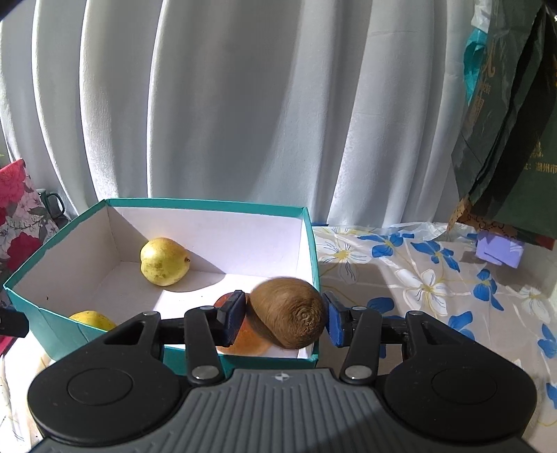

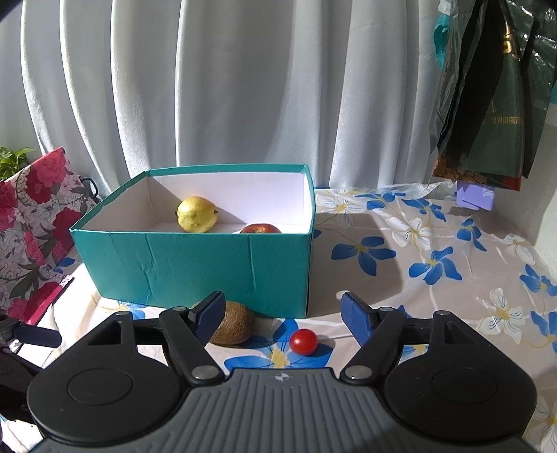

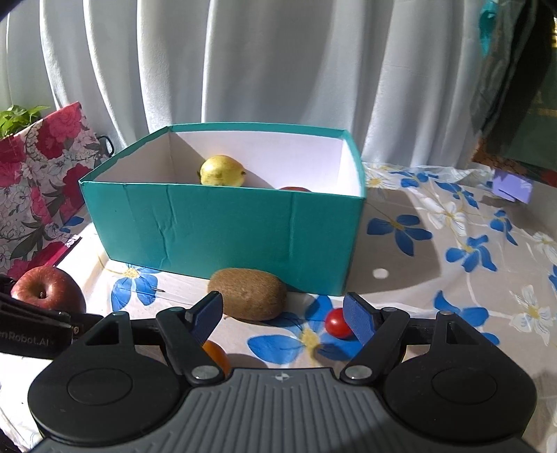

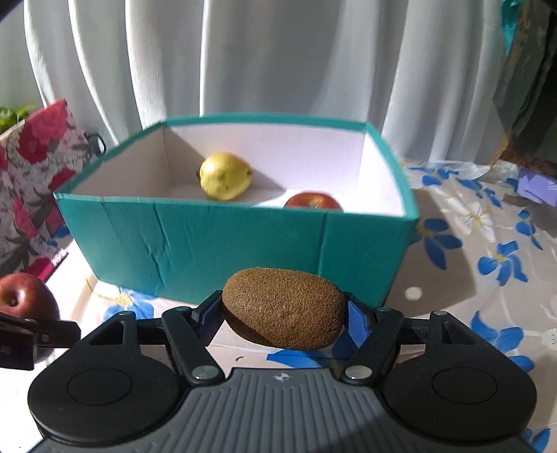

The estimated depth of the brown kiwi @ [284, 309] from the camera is eleven centimetres.
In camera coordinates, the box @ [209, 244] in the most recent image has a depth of sixteen centimetres.
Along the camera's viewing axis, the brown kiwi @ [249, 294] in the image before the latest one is twenty-one centimetres out.
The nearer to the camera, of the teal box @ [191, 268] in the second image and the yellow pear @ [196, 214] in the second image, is the teal box.
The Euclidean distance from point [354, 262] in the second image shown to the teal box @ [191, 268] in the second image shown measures twenty-two centimetres.
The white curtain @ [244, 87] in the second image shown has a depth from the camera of forty-six centimetres.
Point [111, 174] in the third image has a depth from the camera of twenty-six centimetres.
